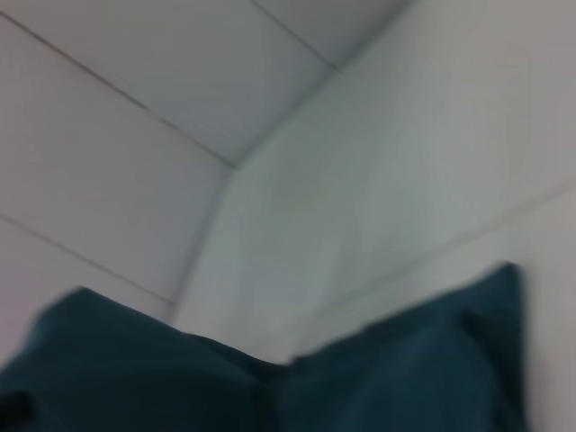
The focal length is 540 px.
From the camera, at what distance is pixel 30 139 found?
103.8 cm

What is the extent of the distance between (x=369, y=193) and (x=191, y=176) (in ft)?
2.21

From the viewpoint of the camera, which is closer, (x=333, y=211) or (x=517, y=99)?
(x=517, y=99)

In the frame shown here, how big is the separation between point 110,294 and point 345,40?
64.3cm

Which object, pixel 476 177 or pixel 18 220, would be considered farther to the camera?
pixel 18 220

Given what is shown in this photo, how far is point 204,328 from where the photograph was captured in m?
0.88

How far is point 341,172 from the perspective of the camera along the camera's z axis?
2.481ft

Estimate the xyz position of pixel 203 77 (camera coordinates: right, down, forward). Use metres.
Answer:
(-0.183, -0.287, 1.117)

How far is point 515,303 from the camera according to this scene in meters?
0.37

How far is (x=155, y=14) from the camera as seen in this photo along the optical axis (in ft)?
3.33

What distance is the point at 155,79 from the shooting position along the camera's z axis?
1137 millimetres

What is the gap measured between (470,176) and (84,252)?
0.77 metres

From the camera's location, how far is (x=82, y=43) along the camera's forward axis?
109.1 cm

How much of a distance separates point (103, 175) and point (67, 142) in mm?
92

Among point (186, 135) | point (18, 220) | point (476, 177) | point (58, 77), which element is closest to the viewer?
point (476, 177)

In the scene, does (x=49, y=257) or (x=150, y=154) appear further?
(x=150, y=154)

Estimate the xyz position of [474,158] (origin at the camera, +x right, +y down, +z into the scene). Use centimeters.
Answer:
(16.8, -5.5, 50.8)

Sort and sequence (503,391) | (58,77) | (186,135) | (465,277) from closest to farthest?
(503,391)
(465,277)
(58,77)
(186,135)

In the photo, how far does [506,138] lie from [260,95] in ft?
2.37

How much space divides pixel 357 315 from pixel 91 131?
80.7 centimetres

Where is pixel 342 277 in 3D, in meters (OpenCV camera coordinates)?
(0.053, 0.065, 0.590)

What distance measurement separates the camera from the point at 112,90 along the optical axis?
3.861ft

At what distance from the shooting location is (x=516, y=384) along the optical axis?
0.33m
